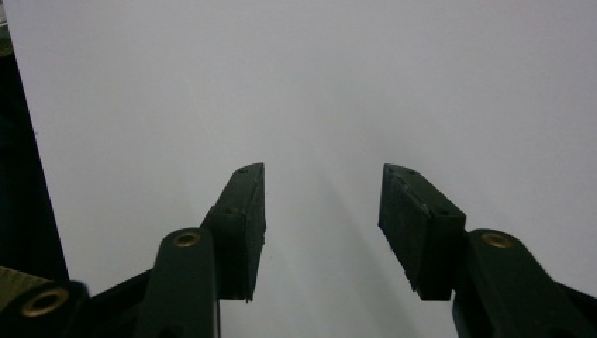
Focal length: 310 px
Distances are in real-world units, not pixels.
Input: How far do you reckon pixel (38, 235) is from pixel (479, 255)? Round it.
Output: 30 cm
Input: closest to cam between pixel (231, 288) and pixel (159, 137)?
Output: Pixel (231, 288)
Input: Next, the distance between pixel (159, 137) and pixel (140, 95). Round it.
Output: 4 cm
